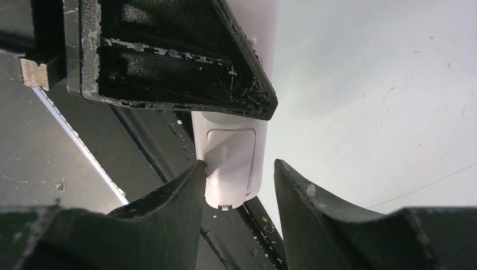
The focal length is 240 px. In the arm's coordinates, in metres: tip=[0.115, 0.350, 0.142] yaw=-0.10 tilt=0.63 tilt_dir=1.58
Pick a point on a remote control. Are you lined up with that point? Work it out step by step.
Remote control: pixel (230, 163)
Where the gripper would land if lowered vertically: (239, 163)
Error right in the picture: about -0.005 m
Error up in the picture: about 0.000 m
Picture right, in the arm's axes = (cos(yaw), sin(yaw)) = (cos(-0.10), sin(-0.10)) = (0.995, -0.100)
Picture up, in the arm's axes = (-sin(yaw), cos(yaw)) = (0.100, 0.995)
Move = error right * picture right + error up * picture up = -0.005 * (0.995, -0.100) + 0.000 * (0.100, 0.995) = (-0.005, 0.001) m
Goal = tip + move = (0.115, 0.350) + (-0.005, 0.001) = (0.110, 0.351) m
Length of the move = sqrt((-0.005)^2 + 0.001^2) = 0.005 m
Lined up (within 0.02 m)? 0.005 < 0.02, so yes
